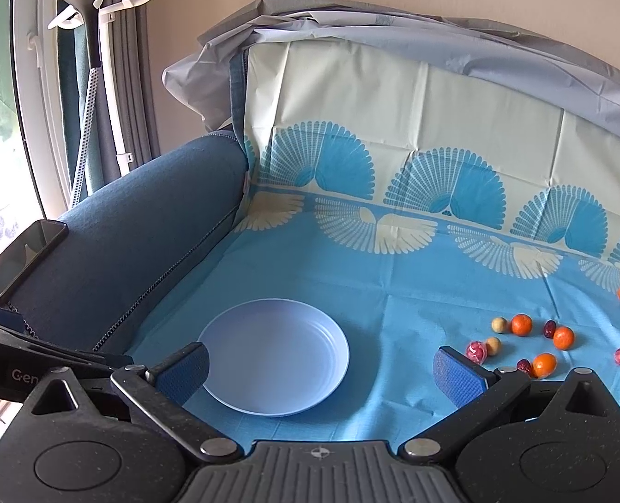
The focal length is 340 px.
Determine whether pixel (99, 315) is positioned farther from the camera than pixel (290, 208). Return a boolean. False
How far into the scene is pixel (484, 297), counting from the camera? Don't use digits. Fifty-three centimetres
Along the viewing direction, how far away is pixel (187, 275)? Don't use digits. Fifty-seven centimetres
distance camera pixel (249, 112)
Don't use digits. Seventy-four centimetres
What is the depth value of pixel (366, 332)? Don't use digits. Forty-eight centimetres
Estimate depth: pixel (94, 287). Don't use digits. Thirty-eight centimetres
